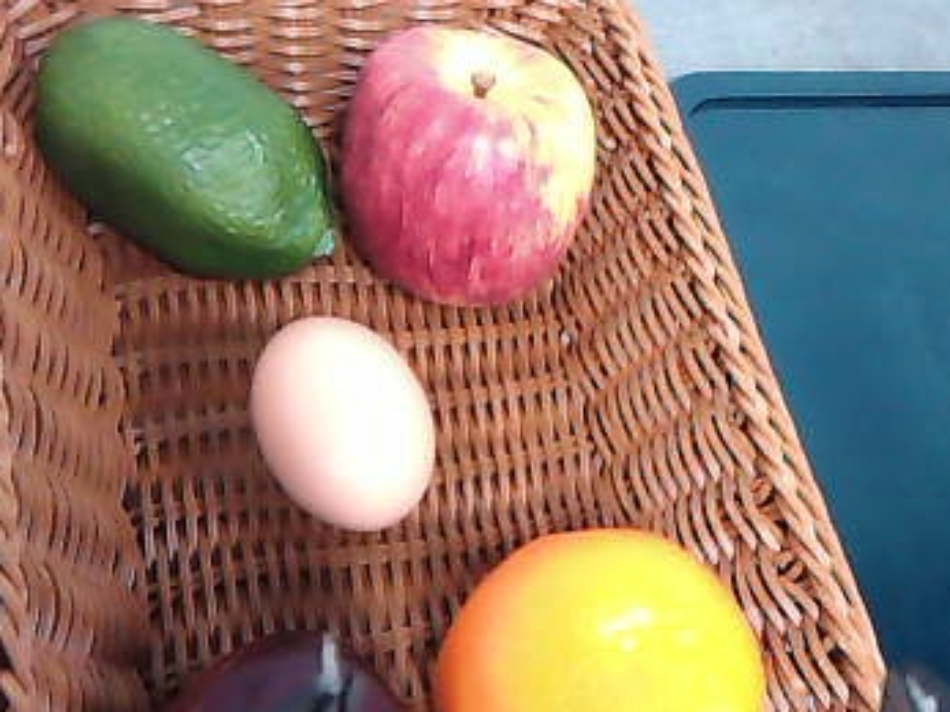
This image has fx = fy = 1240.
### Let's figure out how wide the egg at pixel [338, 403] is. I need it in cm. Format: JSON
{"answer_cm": 4.4}

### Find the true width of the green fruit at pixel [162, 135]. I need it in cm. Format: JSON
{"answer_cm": 5.5}

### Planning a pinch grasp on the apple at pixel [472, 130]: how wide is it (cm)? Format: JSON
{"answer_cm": 6.7}

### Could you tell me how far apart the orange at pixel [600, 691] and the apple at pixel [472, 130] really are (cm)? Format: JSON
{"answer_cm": 14.8}

